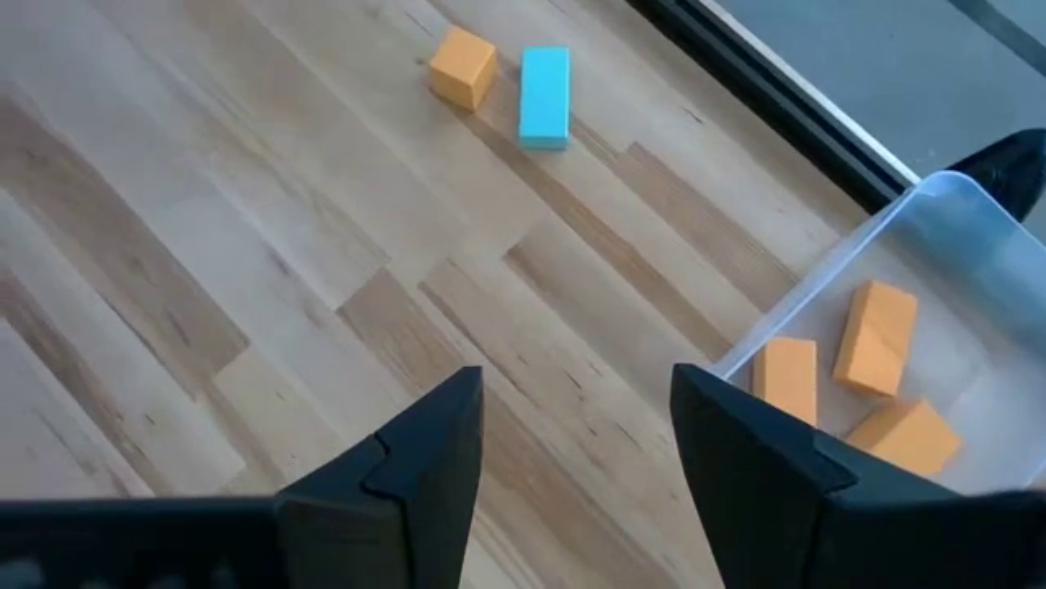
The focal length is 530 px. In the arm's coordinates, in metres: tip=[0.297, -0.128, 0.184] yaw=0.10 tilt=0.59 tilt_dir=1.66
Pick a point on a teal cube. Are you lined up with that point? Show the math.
Teal cube: pixel (546, 59)
Where the gripper would land: (549, 410)
Gap right in the picture ≈ -0.001 m
Gap up in the picture ≈ 0.212 m
Picture right, in the arm's axes = (cos(yaw), sin(yaw)) = (cos(0.10), sin(0.10)) = (0.995, 0.100)
Picture up, in the arm's axes = (-sin(yaw), cos(yaw)) = (-0.100, 0.995)
Move = gap right · picture right + gap up · picture up = -0.001 · (0.995, 0.100) + 0.212 · (-0.100, 0.995) = (-0.022, 0.211) m
Target = tip + move = (0.297, -0.128) + (-0.022, 0.211) = (0.275, 0.083) m
Distance to move = √((-0.022)² + 0.211²) = 0.212 m
Lined up (within 0.02 m)? 0.212 ≥ 0.02, so no
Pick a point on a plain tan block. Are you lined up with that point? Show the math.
Plain tan block: pixel (786, 359)
Where the gripper would land: (549, 410)
Gap right in the picture ≈ 0.132 m
Gap up in the picture ≈ 0.028 m
Picture right, in the arm's axes = (cos(yaw), sin(yaw)) = (cos(0.10), sin(0.10)) = (0.995, 0.100)
Picture up, in the arm's axes = (-sin(yaw), cos(yaw)) = (-0.100, 0.995)
Move = gap right · picture right + gap up · picture up = 0.132 · (0.995, 0.100) + 0.028 · (-0.100, 0.995) = (0.129, 0.041) m
Target = tip + move = (0.297, -0.128) + (0.129, 0.041) = (0.426, -0.087) m
Distance to move = √(0.129² + 0.041²) = 0.135 m
Lined up (within 0.02 m)? 0.135 ≥ 0.02, so no
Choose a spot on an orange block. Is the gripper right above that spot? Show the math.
Orange block: pixel (876, 336)
Where the gripper would land: (549, 410)
Gap right in the picture ≈ 0.186 m
Gap up in the picture ≈ 0.041 m
Picture right, in the arm's axes = (cos(yaw), sin(yaw)) = (cos(0.10), sin(0.10)) = (0.995, 0.100)
Picture up, in the arm's axes = (-sin(yaw), cos(yaw)) = (-0.100, 0.995)
Move = gap right · picture right + gap up · picture up = 0.186 · (0.995, 0.100) + 0.041 · (-0.100, 0.995) = (0.181, 0.059) m
Target = tip + move = (0.297, -0.128) + (0.181, 0.059) = (0.478, -0.069) m
Distance to move = √(0.181² + 0.059²) = 0.190 m
Lined up (within 0.02 m)? 0.190 ≥ 0.02, so no
